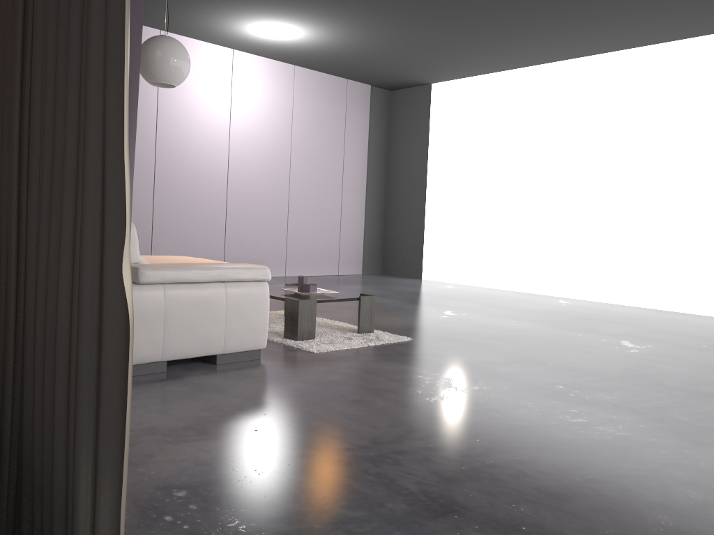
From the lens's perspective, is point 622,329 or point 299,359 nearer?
point 299,359

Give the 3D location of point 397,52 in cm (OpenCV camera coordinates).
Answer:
(51, -234, 784)

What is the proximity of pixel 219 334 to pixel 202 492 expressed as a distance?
155 centimetres

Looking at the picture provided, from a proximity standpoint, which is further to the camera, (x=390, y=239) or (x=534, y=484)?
(x=390, y=239)

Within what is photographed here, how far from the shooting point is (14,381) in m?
1.44

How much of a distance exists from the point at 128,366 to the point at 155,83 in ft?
10.2

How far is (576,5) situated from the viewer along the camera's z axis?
5955 millimetres

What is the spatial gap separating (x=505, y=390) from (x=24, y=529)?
2.28m

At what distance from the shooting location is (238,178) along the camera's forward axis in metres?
8.19

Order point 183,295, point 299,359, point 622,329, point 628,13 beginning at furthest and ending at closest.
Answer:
point 628,13 > point 622,329 > point 299,359 > point 183,295

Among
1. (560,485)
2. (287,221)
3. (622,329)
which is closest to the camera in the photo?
(560,485)

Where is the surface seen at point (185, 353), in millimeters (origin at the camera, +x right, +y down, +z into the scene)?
(-875, 596, 3157)

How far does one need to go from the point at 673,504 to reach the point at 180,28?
7.00m

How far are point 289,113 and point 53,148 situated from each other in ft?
25.2

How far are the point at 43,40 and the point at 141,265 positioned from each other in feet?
6.38

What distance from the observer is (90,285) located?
41.2 inches

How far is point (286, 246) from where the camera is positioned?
8779 millimetres

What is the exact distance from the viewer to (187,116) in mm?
7657

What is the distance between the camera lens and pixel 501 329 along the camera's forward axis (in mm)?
4967

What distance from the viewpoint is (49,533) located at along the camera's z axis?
1.20m

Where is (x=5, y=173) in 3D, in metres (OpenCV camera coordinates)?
(-0.86, -0.16, 1.52)

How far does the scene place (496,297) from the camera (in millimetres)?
7357
